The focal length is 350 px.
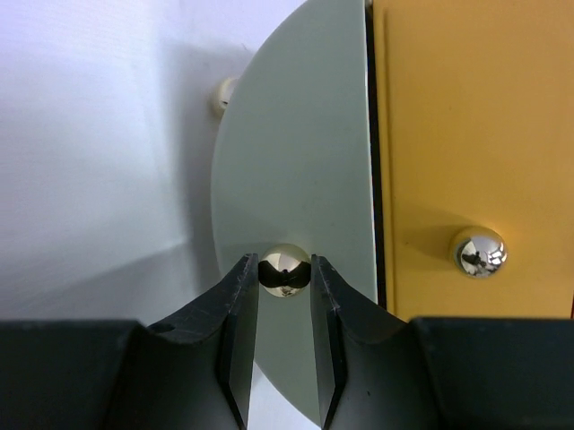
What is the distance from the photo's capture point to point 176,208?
17.2 cm

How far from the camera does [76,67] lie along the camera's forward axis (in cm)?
12.3

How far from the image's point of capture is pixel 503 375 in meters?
0.03

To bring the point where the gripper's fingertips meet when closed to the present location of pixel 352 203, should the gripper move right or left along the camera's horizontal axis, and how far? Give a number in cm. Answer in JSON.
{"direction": "right", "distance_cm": 2.8}

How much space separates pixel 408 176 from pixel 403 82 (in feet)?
0.12

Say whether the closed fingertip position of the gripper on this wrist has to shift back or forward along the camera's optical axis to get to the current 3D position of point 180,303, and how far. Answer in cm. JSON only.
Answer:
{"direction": "forward", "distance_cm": 2.6}

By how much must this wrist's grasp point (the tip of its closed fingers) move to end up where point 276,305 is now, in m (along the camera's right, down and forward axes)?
(-0.003, 0.021, 0.013)

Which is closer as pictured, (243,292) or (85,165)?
(243,292)

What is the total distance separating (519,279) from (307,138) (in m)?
0.11

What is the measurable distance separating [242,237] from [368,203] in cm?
5.9

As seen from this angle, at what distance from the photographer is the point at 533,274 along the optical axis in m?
0.14

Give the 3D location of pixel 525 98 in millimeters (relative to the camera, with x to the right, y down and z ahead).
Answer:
(89, -43, 129)

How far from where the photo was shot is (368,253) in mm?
146

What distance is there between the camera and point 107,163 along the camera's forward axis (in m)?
0.14

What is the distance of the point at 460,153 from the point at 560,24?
0.05m

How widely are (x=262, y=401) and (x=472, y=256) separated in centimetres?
19.4

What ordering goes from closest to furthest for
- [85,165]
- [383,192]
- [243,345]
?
[243,345], [85,165], [383,192]

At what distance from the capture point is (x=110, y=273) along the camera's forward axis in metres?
0.14

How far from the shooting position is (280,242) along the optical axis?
159 millimetres

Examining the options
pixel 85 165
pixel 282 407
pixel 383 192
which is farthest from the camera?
pixel 282 407

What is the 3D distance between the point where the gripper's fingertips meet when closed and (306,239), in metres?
0.01

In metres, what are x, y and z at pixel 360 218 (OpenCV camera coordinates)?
(0.032, 0.002, 0.147)

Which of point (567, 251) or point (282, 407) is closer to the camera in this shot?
point (567, 251)

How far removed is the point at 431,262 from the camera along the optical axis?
0.515ft

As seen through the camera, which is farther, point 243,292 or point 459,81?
point 459,81

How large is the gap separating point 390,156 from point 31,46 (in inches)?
5.25

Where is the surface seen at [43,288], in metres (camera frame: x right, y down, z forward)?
(-0.077, 0.024, 0.112)
